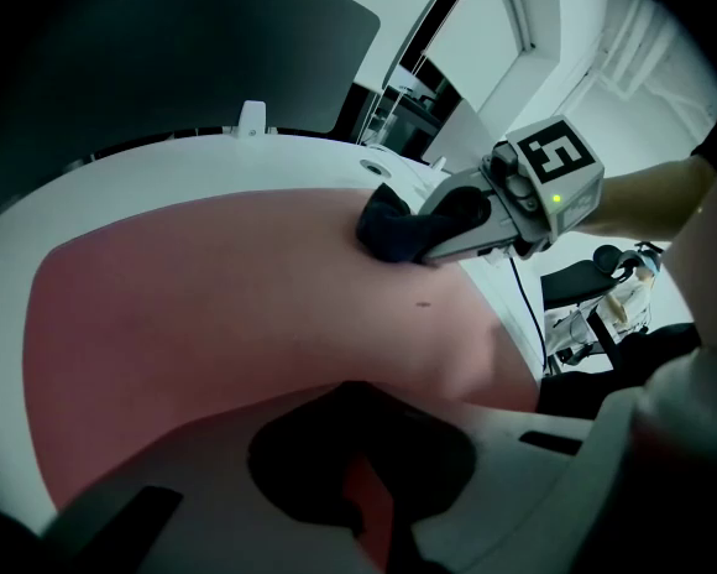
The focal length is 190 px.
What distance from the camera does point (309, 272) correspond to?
0.14 metres

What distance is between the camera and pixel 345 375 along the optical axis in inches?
4.29

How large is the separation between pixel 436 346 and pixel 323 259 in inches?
4.86

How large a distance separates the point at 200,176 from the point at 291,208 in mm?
111

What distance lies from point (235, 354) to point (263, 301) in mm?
37

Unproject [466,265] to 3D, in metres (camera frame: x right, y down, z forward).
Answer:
(0.164, -0.033, 0.262)

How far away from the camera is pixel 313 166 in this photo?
23.7 cm

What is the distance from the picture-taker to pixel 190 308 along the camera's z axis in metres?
0.09

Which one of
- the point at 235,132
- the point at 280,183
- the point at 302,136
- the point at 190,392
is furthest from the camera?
the point at 302,136

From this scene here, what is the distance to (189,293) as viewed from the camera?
0.300 feet

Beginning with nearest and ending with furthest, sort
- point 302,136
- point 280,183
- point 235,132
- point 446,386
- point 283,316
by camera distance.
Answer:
1. point 283,316
2. point 446,386
3. point 280,183
4. point 235,132
5. point 302,136

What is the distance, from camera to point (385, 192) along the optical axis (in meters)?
0.18

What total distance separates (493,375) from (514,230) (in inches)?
5.87

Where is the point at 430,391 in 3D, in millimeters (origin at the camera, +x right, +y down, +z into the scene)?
(60, 85, 136)

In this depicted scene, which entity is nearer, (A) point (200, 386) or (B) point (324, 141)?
(A) point (200, 386)

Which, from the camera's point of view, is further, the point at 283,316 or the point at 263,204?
the point at 263,204

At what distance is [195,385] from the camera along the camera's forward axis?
70mm

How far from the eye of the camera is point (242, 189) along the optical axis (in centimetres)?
15.8

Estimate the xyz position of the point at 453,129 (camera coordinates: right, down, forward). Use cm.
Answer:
(29.1, -48.0, 44.1)

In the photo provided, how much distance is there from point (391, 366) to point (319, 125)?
1.296 ft

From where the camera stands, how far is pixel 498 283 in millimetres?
289

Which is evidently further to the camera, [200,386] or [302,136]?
[302,136]

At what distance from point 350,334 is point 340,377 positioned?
0.03 meters
